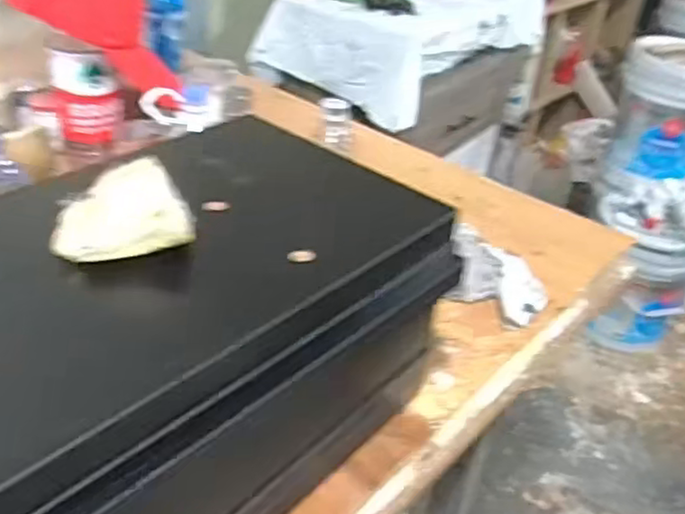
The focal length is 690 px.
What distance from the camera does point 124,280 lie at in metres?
0.437

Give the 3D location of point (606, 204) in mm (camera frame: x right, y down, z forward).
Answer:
(786, -157, 2049)

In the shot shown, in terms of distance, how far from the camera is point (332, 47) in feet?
5.615

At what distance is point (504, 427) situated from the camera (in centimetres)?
169.4

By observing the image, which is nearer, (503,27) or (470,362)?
(470,362)

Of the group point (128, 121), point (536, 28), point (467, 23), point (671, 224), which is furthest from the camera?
point (536, 28)

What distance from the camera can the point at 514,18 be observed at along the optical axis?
2054 millimetres

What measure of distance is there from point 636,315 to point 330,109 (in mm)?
1559

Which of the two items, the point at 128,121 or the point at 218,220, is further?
the point at 128,121

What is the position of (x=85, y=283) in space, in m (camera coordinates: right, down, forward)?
(-0.159, 0.016, 0.425)

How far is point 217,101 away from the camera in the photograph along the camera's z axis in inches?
41.27

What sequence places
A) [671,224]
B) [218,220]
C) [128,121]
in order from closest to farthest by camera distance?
1. [218,220]
2. [128,121]
3. [671,224]

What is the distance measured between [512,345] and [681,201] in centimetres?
158.8

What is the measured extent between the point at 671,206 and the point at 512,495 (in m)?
1.024

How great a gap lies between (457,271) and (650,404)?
1535 mm

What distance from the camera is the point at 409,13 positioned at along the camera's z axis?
1762 millimetres

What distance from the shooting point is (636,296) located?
6.586 feet

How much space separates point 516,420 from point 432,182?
948 millimetres

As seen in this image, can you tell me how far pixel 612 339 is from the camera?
204.3cm

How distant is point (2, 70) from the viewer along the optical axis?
1.157m

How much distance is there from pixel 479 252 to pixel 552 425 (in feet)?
3.679

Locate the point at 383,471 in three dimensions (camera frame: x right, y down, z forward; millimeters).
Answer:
(34, 176, 567)

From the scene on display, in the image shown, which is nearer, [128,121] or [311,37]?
[128,121]
